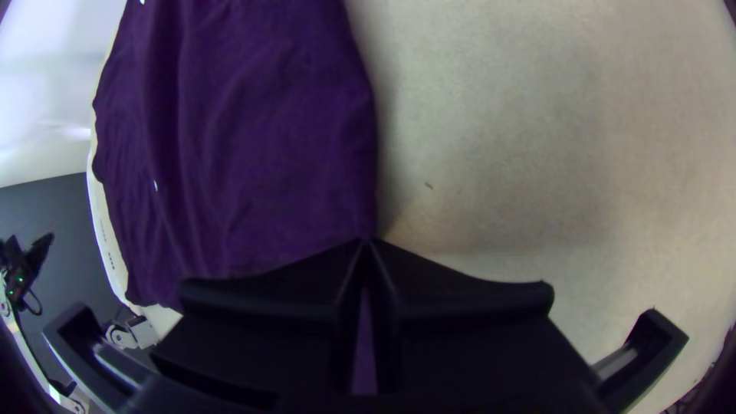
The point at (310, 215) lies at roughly 119 mm from the camera.
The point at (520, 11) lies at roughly 76 mm from the camera.
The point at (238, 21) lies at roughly 118 mm from the camera.
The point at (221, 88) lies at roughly 129 mm from the camera.
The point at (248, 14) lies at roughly 115 mm from the camera.
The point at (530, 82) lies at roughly 80 mm from the camera.
